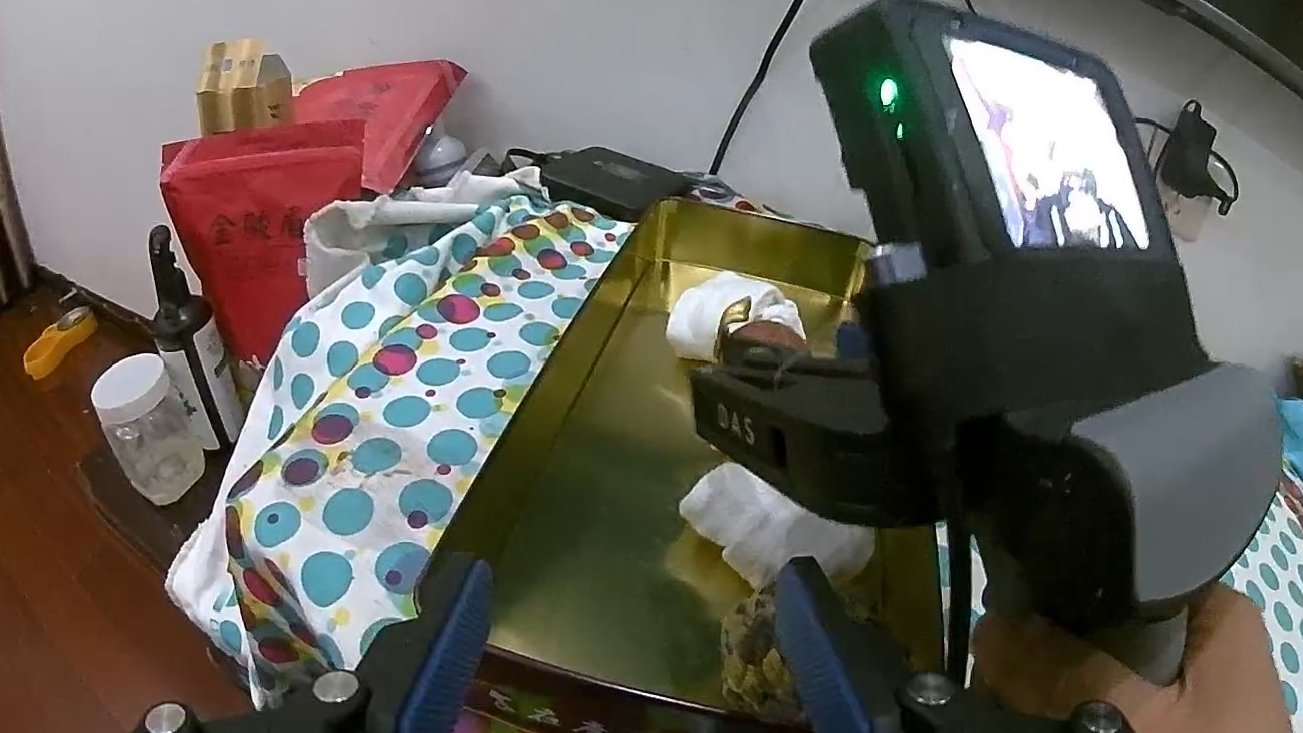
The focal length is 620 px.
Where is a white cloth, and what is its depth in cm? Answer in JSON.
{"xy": [756, 529], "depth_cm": 21.6}
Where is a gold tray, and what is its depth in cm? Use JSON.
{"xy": [611, 596], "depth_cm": 22.5}
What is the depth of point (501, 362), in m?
0.338
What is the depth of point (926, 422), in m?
0.096
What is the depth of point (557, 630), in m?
0.211
